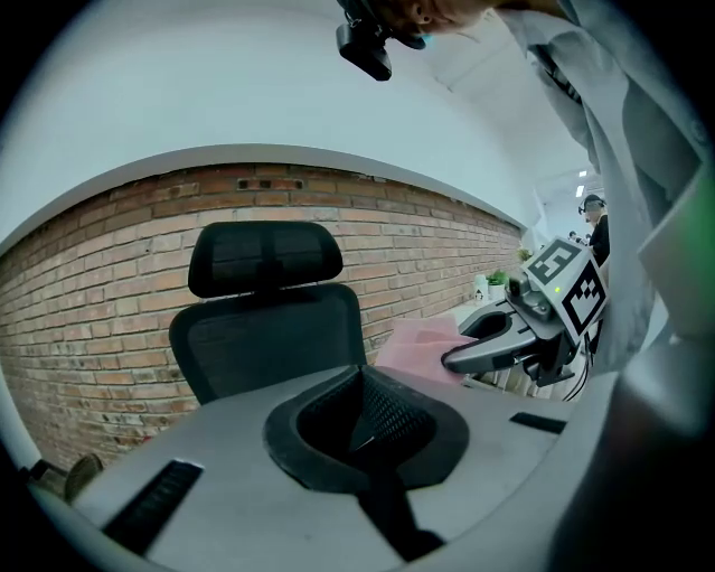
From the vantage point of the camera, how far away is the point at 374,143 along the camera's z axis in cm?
62.9

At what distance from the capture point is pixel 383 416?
79 millimetres

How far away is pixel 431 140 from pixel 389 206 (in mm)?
605

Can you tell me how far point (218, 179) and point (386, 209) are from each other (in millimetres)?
774

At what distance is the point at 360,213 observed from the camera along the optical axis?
2.497ft

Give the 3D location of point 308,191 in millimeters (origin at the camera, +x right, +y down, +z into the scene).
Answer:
(-207, -397, 637)

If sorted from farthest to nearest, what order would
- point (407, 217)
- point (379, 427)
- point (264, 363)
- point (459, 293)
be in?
point (459, 293) → point (407, 217) → point (264, 363) → point (379, 427)

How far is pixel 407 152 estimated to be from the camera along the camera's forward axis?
0.72m

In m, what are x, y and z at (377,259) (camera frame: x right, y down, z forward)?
(0.098, -0.131, 0.804)

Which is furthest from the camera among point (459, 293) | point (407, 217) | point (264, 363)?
point (459, 293)

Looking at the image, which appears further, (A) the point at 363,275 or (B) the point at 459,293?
(B) the point at 459,293

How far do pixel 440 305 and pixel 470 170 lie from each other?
3.725ft

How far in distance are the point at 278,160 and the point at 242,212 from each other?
226 millimetres

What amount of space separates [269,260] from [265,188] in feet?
1.25

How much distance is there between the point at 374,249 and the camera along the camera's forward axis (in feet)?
2.61

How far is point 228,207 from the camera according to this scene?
48.3 cm

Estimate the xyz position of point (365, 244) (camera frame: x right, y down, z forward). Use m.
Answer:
(0.037, -0.194, 0.771)

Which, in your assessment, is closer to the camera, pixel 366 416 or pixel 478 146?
pixel 366 416

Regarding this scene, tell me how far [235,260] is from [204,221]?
1.026ft

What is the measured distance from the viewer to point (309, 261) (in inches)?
17.16

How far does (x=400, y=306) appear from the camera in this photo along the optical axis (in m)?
0.85

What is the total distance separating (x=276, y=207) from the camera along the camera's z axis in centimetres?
57.3

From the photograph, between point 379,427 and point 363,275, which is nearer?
point 379,427
